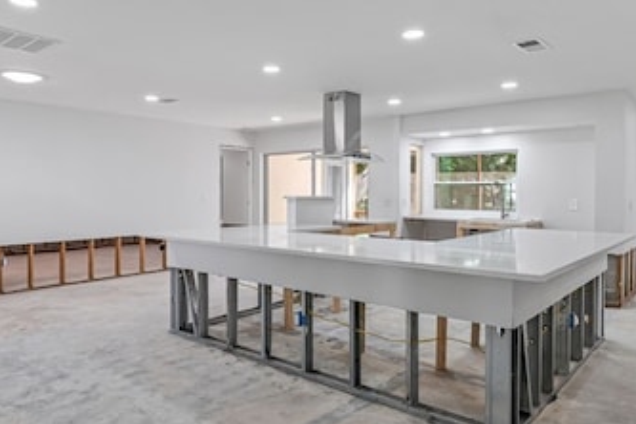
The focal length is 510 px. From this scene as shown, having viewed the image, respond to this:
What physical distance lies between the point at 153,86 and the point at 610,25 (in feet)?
14.3

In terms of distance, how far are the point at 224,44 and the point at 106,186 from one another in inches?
176

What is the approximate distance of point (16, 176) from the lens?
6519 mm

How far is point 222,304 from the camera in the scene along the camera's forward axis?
19.1ft

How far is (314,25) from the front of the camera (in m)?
3.57

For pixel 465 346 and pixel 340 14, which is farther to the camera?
pixel 465 346

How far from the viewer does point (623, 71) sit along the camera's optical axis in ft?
16.7

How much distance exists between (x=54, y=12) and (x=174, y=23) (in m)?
0.77

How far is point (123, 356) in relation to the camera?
4048mm

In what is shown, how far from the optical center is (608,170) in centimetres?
611

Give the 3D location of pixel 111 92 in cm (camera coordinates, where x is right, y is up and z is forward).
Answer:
(-249, 144, 593)

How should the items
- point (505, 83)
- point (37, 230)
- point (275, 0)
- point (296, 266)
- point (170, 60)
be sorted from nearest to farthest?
point (275, 0), point (296, 266), point (170, 60), point (505, 83), point (37, 230)

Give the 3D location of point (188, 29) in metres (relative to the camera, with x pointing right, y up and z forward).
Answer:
(-0.95, 1.33, 3.61)

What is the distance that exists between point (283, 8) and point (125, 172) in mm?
5479

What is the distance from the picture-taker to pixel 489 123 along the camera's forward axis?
7.00m

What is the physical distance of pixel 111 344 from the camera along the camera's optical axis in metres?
4.34

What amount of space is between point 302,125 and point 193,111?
7.68 feet

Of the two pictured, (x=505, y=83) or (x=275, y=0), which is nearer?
(x=275, y=0)

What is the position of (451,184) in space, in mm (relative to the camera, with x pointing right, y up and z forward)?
(2097, 463, 8315)

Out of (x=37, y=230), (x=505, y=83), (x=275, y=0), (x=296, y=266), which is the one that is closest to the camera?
(x=275, y=0)

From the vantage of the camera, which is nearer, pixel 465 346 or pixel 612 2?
pixel 612 2

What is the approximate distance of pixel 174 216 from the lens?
8.65 m

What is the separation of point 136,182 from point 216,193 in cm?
169
